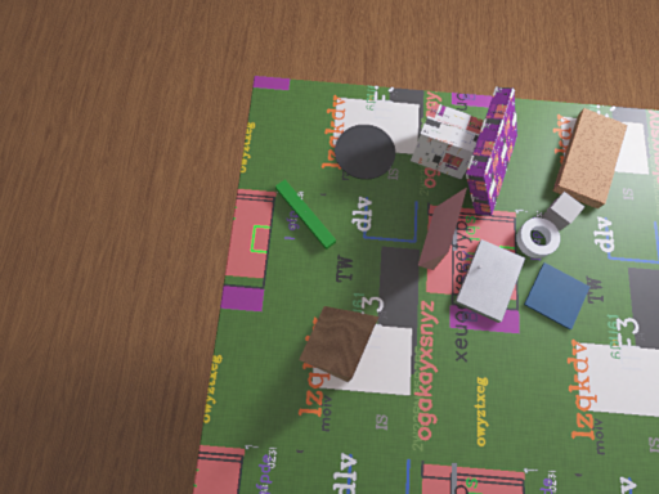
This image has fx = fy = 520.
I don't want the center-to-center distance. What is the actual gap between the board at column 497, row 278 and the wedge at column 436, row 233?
About 4 centimetres
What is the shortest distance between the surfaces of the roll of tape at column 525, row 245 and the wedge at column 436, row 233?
About 10 centimetres
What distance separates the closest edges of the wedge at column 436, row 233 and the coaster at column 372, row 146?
About 9 centimetres
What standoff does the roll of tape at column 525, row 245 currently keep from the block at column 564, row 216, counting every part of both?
About 1 centimetre
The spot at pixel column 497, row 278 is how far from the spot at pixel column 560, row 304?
About 10 centimetres
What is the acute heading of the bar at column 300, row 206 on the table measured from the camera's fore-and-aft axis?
About 44 deg
